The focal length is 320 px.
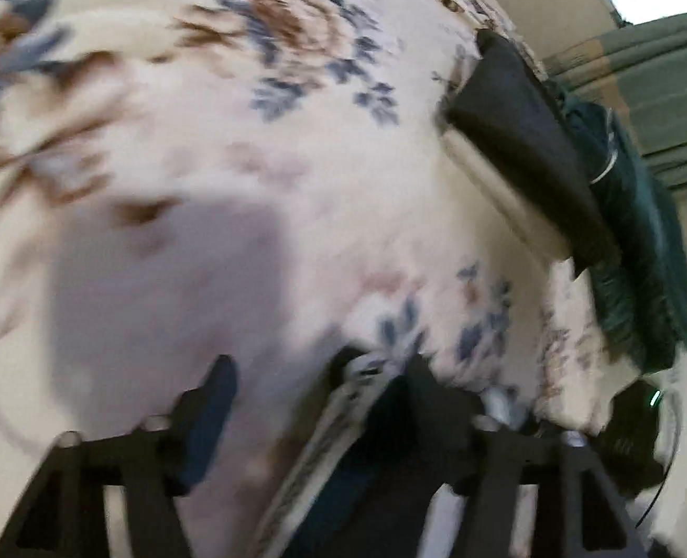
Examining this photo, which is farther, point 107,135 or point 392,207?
point 392,207

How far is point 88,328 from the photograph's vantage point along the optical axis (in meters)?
0.095

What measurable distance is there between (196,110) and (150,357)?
0.119 metres

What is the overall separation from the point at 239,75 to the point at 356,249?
0.404ft

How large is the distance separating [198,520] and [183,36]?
25.6cm

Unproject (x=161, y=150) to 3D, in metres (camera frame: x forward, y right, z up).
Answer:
(0.120, -0.082, 0.059)

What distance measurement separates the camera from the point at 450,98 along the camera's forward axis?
0.306 m

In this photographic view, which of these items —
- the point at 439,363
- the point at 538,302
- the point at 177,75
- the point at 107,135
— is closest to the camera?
the point at 107,135

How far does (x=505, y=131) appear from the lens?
0.249 meters

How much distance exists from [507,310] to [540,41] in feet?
3.870

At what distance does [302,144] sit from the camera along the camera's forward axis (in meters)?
0.170

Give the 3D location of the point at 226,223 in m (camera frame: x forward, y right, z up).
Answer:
(0.138, -0.053, 0.025)

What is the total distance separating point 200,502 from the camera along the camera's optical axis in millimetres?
110

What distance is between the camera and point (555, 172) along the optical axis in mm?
257

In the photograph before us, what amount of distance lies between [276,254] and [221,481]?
114mm

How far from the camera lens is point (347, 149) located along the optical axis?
0.192m

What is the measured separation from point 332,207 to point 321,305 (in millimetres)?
56

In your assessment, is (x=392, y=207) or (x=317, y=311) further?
(x=392, y=207)

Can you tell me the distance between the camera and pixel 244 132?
148 mm

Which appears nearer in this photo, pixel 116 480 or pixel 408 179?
pixel 116 480

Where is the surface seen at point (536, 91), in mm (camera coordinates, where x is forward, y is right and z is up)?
(295, 246, 228)

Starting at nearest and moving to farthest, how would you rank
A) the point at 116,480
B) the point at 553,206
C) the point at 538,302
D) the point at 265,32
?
the point at 116,480
the point at 265,32
the point at 553,206
the point at 538,302
